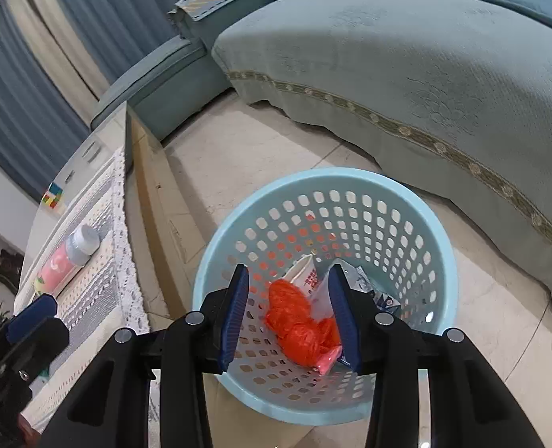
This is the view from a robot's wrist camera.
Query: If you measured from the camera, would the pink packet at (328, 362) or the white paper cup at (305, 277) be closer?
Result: the pink packet
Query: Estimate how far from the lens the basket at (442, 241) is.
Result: Approximately 18.4 cm.
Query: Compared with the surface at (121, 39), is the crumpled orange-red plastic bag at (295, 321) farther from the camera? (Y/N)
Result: N
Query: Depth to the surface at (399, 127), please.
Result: Approximately 43.8 cm.
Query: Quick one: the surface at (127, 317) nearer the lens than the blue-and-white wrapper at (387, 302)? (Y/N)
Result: Y
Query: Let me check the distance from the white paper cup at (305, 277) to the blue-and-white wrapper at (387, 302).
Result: Close to 13.8 cm.
